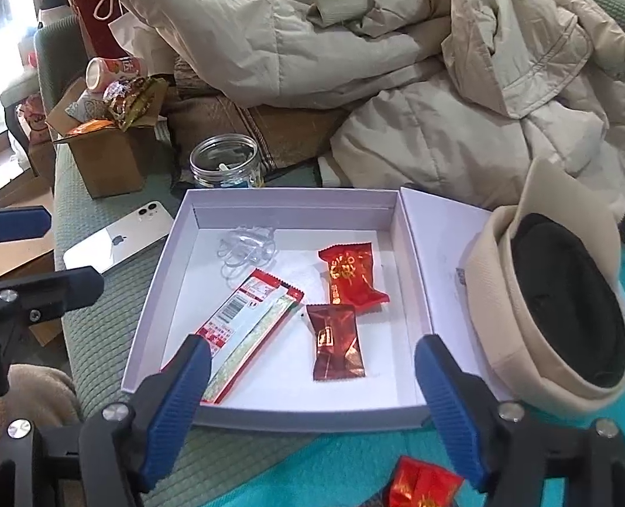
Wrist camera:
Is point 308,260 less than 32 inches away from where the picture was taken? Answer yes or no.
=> yes
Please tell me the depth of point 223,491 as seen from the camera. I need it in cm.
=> 22.0
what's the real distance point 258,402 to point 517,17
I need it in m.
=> 0.535
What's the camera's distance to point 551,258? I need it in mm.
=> 242
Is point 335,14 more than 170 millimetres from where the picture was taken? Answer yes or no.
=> yes
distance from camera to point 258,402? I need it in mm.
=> 267
